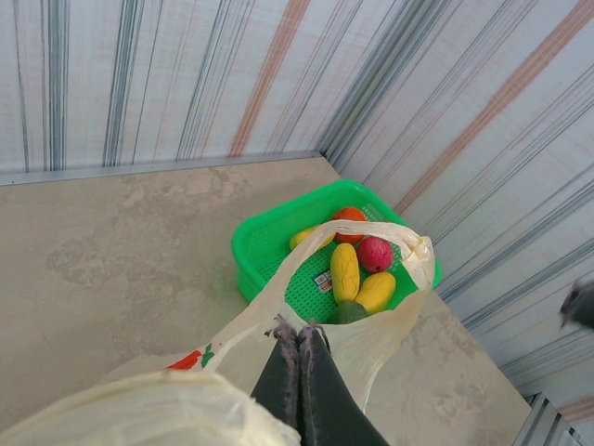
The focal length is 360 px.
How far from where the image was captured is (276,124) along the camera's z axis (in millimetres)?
819

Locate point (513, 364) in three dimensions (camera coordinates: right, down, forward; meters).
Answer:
(0.464, 0.303, 0.753)

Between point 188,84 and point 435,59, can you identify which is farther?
point 435,59

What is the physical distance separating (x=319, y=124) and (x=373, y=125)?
134 millimetres

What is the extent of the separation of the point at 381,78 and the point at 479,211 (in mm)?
375

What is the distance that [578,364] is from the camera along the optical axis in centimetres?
67.0

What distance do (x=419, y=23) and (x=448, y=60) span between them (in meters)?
0.103

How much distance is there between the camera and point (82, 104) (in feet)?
1.743

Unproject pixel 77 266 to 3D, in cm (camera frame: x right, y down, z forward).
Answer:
(-28.8, 6.1, 47.9)

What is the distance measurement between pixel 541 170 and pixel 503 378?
40.6 cm

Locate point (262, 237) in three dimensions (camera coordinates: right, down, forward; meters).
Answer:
(-0.050, 0.027, 0.581)

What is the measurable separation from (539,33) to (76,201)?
0.823 metres

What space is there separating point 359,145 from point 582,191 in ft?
1.568

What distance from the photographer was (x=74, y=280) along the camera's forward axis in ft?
1.526

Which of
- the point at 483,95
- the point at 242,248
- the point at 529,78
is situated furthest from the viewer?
the point at 483,95

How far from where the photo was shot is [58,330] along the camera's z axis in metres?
0.419

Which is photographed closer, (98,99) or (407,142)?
(98,99)

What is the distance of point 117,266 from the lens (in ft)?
1.652

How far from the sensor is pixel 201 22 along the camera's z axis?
53.9 centimetres

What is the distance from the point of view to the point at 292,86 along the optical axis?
2.475 feet

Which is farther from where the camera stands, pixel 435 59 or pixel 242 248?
pixel 435 59

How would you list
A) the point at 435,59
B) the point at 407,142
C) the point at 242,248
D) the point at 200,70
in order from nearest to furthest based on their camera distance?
the point at 242,248, the point at 200,70, the point at 435,59, the point at 407,142

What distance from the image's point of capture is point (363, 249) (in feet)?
2.307
